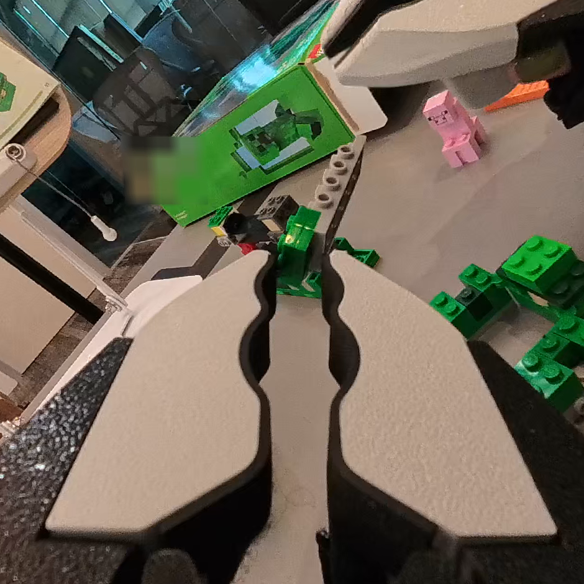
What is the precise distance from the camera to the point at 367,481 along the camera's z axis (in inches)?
2.73

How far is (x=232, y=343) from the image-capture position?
9.5 centimetres

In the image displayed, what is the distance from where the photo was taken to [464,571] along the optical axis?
62mm

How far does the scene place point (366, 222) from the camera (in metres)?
0.31

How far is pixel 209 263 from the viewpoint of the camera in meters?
0.45

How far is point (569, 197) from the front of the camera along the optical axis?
0.21 m

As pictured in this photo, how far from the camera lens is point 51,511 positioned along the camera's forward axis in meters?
0.07

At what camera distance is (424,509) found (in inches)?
2.59

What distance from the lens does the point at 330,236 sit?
0.459 feet
